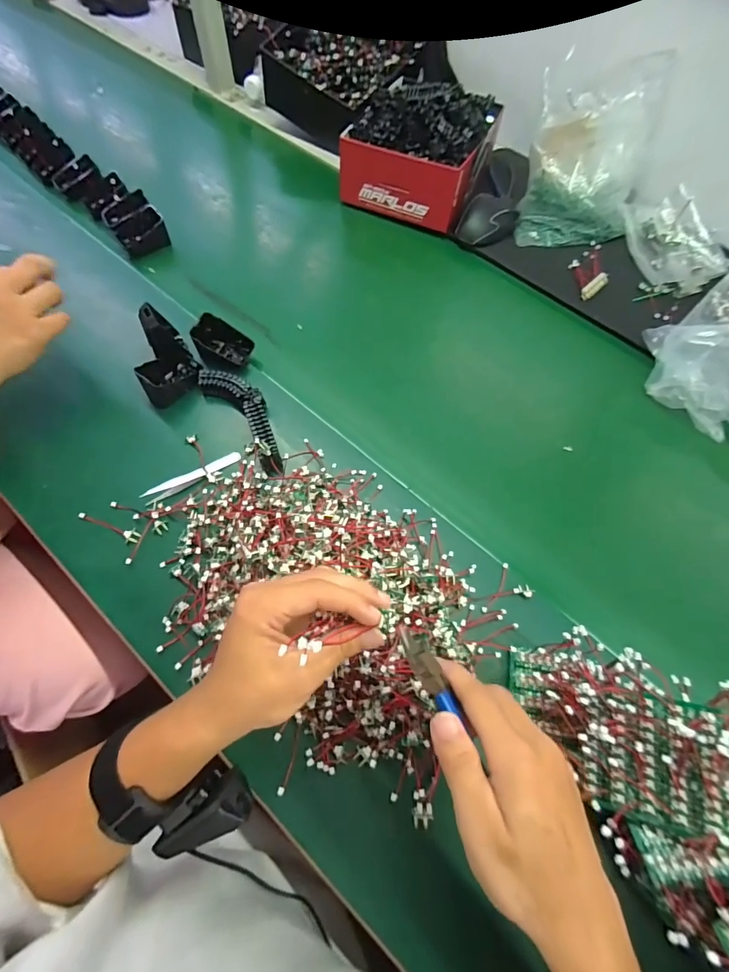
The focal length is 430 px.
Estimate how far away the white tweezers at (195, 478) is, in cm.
46.3
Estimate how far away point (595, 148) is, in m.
0.593
